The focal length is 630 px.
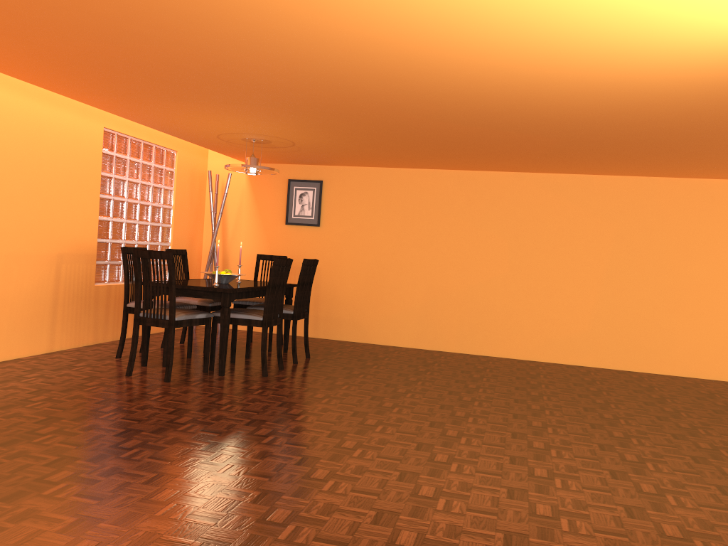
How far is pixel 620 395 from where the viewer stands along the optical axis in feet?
14.5

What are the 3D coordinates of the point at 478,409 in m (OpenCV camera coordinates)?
(0.67, 0.80, 3.71)

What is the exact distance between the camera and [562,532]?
2.07 metres

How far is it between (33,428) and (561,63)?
109 inches

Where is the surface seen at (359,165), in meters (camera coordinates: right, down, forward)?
(-0.04, -1.03, 6.06)

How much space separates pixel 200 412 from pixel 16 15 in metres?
1.95

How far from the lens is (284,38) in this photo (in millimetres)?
2556

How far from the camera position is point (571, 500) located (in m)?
2.36

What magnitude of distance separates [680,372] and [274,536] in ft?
15.3

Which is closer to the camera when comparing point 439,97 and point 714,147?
point 439,97

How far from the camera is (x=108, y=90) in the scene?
368 centimetres

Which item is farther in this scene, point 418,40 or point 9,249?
point 9,249

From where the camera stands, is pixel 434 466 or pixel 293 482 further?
pixel 434 466

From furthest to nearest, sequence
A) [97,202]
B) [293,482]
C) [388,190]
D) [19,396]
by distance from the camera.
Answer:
[388,190] > [97,202] > [19,396] > [293,482]

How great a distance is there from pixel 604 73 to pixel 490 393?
2233mm

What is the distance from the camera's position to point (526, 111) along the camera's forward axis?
348 cm

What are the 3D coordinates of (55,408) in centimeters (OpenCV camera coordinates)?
(-152, 67, 311)

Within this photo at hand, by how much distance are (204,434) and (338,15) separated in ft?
6.14

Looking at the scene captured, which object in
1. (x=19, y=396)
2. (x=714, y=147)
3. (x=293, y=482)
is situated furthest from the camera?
(x=714, y=147)

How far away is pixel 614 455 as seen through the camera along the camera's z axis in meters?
2.98

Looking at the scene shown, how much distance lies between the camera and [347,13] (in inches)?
88.1

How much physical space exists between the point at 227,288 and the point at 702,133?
10.0 feet

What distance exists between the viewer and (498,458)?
9.23ft
